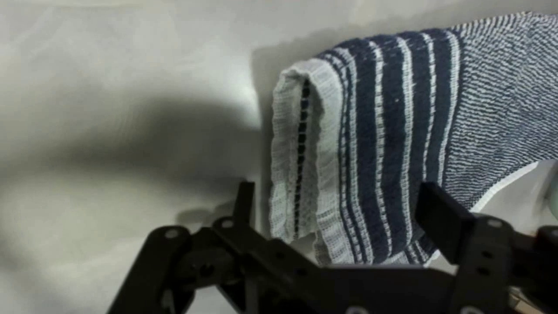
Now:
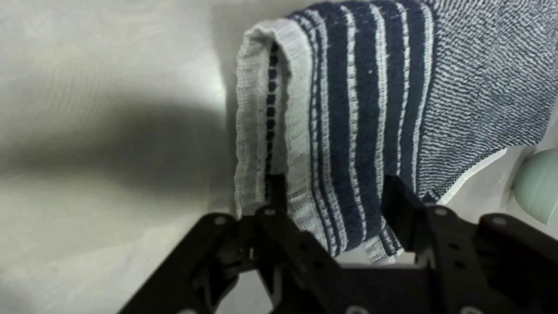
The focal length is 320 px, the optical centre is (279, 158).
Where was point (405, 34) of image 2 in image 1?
[431, 63]
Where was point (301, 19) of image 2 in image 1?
[332, 58]
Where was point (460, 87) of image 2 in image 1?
[487, 108]
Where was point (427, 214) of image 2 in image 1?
on the gripper
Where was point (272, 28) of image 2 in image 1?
[306, 69]
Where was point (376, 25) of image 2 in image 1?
[403, 58]
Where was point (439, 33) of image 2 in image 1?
[466, 59]
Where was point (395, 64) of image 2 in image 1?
[421, 92]
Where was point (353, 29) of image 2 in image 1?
[381, 63]
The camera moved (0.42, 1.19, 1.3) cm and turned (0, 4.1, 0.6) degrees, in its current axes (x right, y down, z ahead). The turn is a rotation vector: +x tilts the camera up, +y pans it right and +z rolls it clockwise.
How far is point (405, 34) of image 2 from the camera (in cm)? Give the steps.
Match in image 1: (431, 63)
Lens distortion: small
Without the rotation = (431, 63) rotated by (0, -4.1, -0.6) degrees = (403, 64)
Shift in y = 64 - 34 = 30 px
Pixels from centre = 64 - 158 = -94 px
Depth = (focal length · move down - pixels from centre · move ahead) / shift = (320 · 1.19 - (-94) · 1.3) / 30 = (380.8 - (-122.2)) / 30 = 503 / 30 = 16.8 cm
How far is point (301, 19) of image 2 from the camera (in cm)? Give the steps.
Match in image 1: (332, 58)
Lens distortion: small
Without the rotation = (332, 58) rotated by (0, -4.1, -0.6) degrees = (308, 58)
Shift in y = 58 - 19 = 39 px
Pixels from centre = 58 - 158 = -100 px
Depth = (focal length · move down - pixels from centre · move ahead) / shift = (320 · 1.19 - (-100) · 1.3) / 39 = (380.8 - (-130)) / 39 = 510.8 / 39 = 13.1 cm
